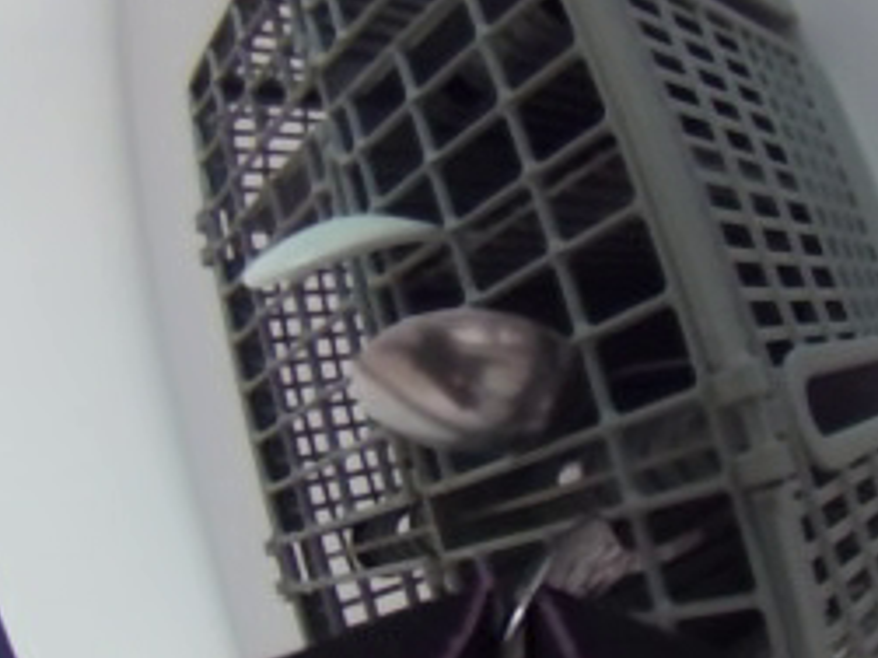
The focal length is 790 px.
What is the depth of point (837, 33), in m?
0.197
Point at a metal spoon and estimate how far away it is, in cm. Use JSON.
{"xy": [463, 369], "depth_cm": 12.3}
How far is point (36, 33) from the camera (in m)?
0.593
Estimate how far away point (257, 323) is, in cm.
20.6
